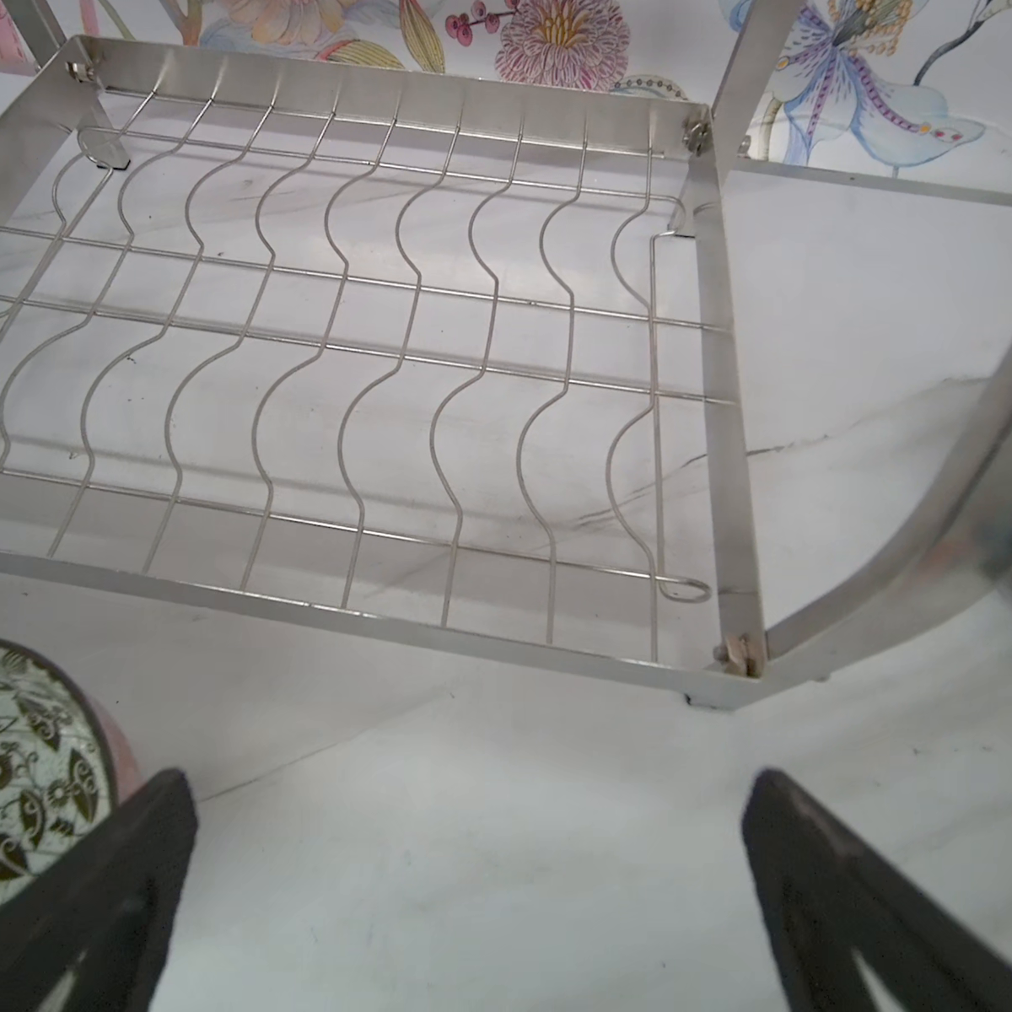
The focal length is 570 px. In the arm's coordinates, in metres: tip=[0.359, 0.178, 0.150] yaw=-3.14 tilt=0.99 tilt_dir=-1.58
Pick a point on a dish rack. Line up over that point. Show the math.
Dish rack: pixel (291, 342)
Going straight down, the gripper lands at: (464, 825)
Gap right in the picture ~ -0.090 m
Gap up in the picture ~ 0.197 m
Picture right, in the arm's axes = (cos(yaw), sin(yaw)) = (cos(-3.14), sin(-3.14)) = (-1.000, -0.002)
Picture up, in the arm's axes = (-sin(yaw), cos(yaw)) = (0.002, -1.000)
Move = gap right * picture right + gap up * picture up = -0.090 * (-1.000, -0.002) + 0.197 * (0.002, -1.000) = (0.090, -0.197) m
Target = tip + move = (0.359, 0.178) + (0.090, -0.197) = (0.449, -0.019) m
Distance to move = sqrt(0.090**2 + (-0.197)**2) = 0.217 m
Lined up already (within 0.02 m)? 0.217 >= 0.02, so no
